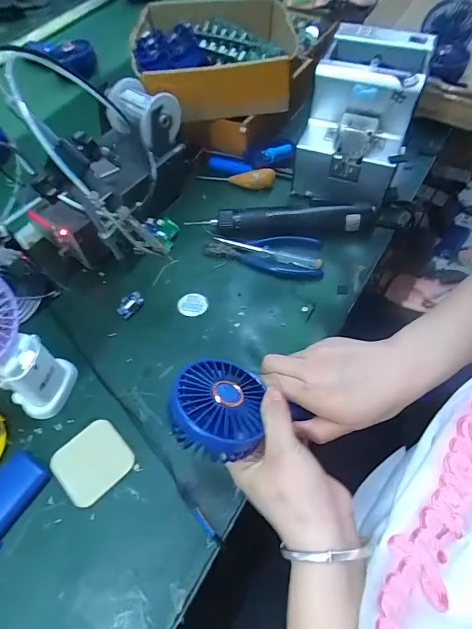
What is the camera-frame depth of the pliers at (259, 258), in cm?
50.9
